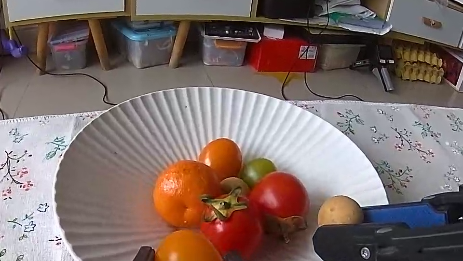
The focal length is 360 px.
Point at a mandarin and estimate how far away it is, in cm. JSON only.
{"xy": [183, 195], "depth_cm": 20.3}
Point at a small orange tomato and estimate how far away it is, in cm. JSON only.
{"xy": [221, 157], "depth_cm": 24.0}
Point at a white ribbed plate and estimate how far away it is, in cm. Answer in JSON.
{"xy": [122, 181], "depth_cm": 23.2}
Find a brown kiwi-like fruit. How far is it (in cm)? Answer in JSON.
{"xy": [339, 211], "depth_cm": 16.3}
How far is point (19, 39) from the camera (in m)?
1.023
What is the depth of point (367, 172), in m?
0.225
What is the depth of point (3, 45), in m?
1.026
